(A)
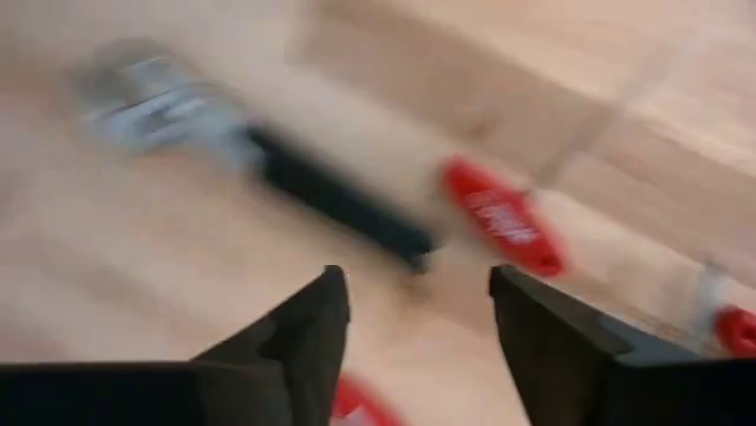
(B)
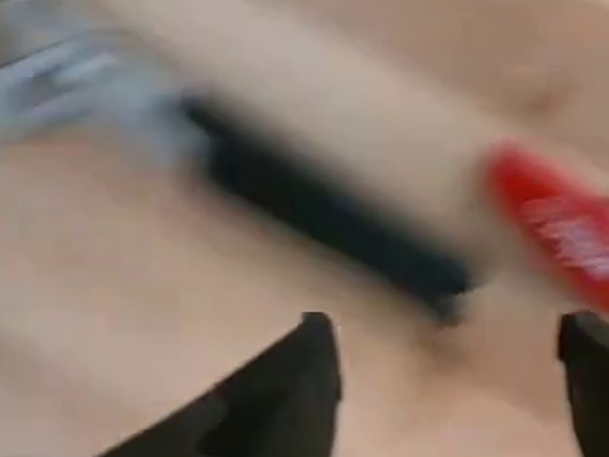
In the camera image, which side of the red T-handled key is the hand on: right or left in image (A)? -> left
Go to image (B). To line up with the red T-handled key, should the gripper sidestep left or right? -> right
